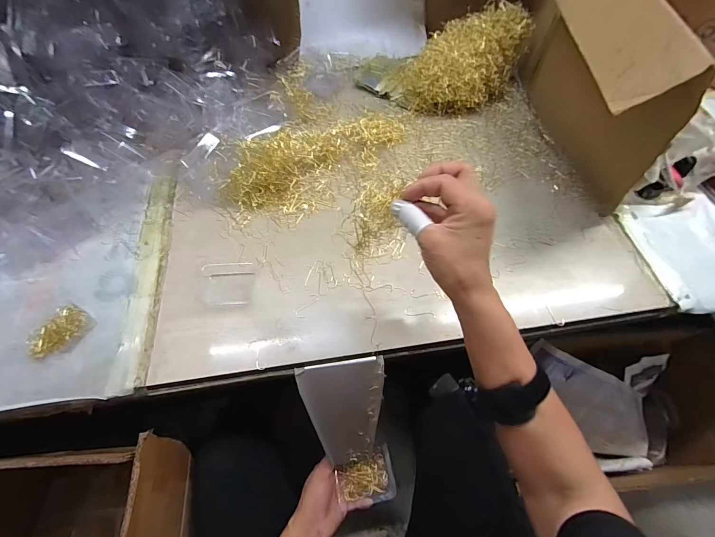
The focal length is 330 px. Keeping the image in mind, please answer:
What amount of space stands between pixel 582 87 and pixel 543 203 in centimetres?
23.0

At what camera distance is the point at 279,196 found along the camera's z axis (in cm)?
56.9

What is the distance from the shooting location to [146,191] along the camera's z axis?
0.576m

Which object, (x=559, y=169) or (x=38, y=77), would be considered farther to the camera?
(x=559, y=169)

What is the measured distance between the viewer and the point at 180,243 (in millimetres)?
522

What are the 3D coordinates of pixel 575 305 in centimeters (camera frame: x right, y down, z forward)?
(31.0, 5.3, 47.1)

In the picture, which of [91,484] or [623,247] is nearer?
[623,247]

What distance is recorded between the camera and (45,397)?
40.1 centimetres

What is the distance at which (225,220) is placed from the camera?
547 mm

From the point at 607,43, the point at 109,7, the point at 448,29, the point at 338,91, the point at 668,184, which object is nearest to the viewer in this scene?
the point at 607,43

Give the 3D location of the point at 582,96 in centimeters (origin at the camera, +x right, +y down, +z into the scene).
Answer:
(40.5, -31.0, 59.8)

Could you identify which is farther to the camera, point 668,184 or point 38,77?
point 668,184

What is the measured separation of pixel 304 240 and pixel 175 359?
0.801 ft

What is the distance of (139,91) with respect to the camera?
1.832 ft

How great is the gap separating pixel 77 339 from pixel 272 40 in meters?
0.631

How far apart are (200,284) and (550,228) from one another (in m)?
0.557

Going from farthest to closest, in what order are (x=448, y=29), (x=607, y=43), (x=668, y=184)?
(x=448, y=29)
(x=668, y=184)
(x=607, y=43)

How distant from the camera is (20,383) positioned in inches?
15.75

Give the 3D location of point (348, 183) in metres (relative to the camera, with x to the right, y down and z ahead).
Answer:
(-0.017, -0.153, 0.596)

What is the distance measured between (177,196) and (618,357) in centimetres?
115.3

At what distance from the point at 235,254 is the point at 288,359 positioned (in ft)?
0.623

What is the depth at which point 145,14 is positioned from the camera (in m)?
0.542

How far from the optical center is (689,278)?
504 mm
